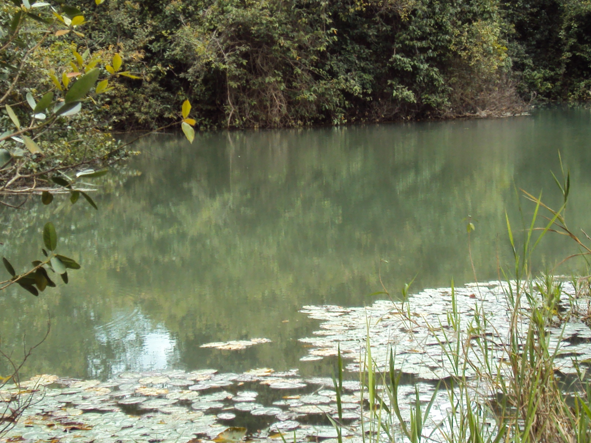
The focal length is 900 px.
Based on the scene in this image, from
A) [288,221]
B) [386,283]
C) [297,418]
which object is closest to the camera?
[297,418]

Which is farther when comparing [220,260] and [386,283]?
[220,260]

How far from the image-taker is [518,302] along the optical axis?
2922 millimetres

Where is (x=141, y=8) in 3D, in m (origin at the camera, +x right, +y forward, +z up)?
(-2.92, 17.09, 4.06)

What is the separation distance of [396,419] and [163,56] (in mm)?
13959

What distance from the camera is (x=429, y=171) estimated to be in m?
11.1

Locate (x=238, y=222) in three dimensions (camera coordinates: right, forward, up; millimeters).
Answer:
(-529, 8368, -11)

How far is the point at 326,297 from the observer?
563 cm

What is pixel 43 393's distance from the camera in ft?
12.9

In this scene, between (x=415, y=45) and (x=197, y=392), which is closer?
(x=197, y=392)

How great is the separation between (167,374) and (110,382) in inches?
10.0

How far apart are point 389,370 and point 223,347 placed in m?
2.10

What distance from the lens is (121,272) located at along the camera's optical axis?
669cm

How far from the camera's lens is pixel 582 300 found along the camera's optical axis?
5.10 metres

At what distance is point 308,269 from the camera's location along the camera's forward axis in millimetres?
6448

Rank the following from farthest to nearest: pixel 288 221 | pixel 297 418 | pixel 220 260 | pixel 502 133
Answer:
pixel 502 133, pixel 288 221, pixel 220 260, pixel 297 418

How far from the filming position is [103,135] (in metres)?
10.00

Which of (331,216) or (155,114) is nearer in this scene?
(331,216)

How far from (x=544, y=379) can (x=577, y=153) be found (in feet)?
33.4

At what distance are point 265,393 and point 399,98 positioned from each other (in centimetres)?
1575

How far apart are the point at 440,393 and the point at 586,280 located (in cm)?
184

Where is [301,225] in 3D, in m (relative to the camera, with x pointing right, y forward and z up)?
(0.06, 8.09, -0.03)

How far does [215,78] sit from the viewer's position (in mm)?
17263
